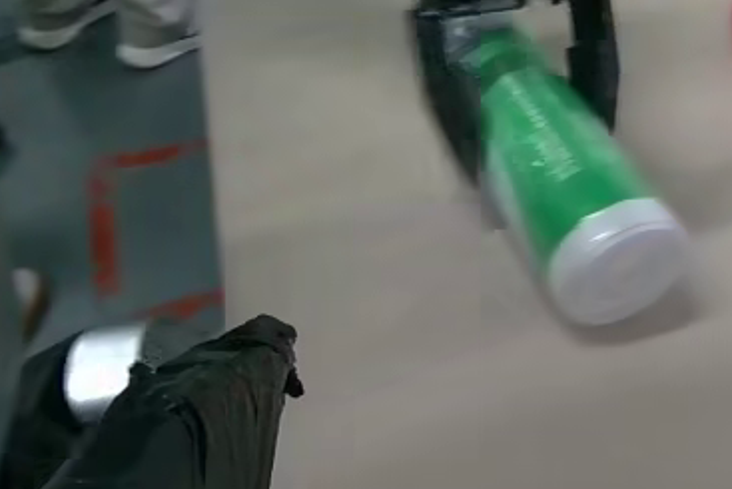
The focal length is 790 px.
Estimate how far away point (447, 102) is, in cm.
30.6
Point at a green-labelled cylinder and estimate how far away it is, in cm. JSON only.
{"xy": [603, 240], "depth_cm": 24.9}
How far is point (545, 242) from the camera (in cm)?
26.6
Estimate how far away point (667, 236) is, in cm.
25.7
